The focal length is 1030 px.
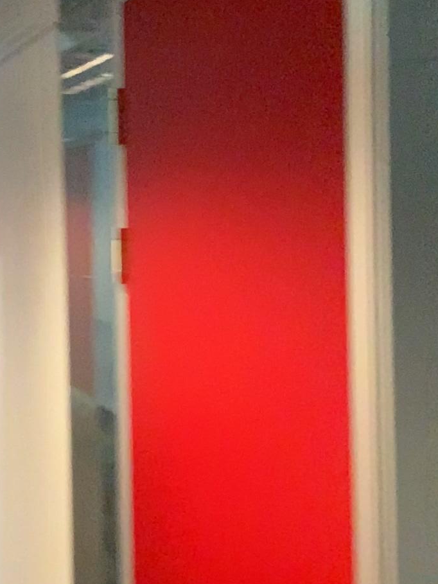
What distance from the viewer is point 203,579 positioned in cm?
180

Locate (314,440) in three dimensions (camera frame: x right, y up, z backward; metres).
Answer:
(0.12, -0.19, -1.40)

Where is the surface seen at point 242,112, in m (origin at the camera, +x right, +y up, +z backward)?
(0.04, 0.27, -1.56)

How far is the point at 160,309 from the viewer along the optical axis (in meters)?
1.93

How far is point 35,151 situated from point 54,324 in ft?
1.59

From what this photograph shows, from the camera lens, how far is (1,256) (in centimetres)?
300

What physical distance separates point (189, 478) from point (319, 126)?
758 mm

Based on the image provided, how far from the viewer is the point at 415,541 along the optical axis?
4.45ft

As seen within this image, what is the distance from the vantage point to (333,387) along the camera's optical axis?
1.35 meters

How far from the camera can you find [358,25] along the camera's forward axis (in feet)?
4.13

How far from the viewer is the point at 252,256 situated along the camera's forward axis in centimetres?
156

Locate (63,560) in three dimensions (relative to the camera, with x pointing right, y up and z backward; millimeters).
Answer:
(-415, -716, -2782)

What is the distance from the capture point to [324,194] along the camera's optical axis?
1.35 meters

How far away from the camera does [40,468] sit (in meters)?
2.94
